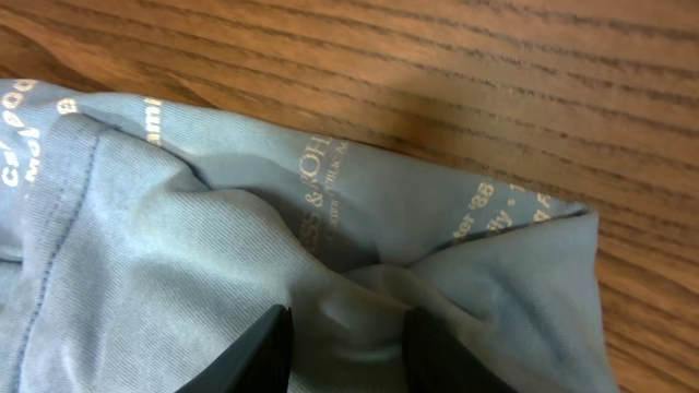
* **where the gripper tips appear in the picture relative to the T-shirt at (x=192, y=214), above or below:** Below.
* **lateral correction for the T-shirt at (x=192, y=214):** Left.
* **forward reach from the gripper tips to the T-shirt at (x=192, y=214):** 23 millimeters.
